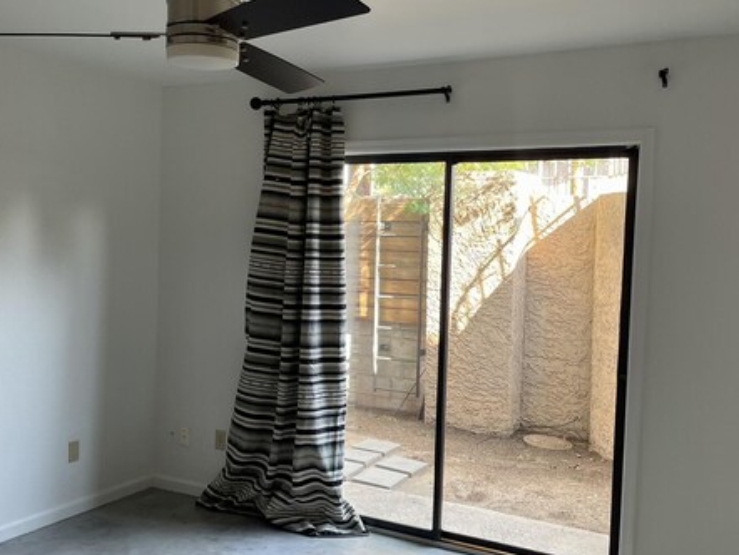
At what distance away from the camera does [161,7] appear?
290 cm

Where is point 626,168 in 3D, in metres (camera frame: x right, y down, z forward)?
(1.14, -0.49, 3.45)

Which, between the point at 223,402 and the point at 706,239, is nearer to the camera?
the point at 706,239

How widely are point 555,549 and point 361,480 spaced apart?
1.05 m

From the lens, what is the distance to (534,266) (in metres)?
3.65

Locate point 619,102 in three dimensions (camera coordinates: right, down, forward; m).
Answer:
(1.07, -0.75, 3.34)

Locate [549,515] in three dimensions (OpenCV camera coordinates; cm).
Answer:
(87, 116, 370)

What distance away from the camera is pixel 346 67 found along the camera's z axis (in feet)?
12.8

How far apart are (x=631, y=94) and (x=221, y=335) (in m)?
2.46

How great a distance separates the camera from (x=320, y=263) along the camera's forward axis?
12.7ft

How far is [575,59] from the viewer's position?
11.2 ft

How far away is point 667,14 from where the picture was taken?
2.91 meters

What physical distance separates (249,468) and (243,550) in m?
0.58

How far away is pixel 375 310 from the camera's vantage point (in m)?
4.01

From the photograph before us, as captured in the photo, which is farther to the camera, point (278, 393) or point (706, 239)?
point (278, 393)

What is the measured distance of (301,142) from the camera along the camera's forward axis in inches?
154

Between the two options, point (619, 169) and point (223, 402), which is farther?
point (223, 402)

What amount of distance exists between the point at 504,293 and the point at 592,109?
3.05ft

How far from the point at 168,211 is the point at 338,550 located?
85.8 inches

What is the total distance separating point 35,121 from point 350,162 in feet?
5.25

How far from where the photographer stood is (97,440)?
162 inches
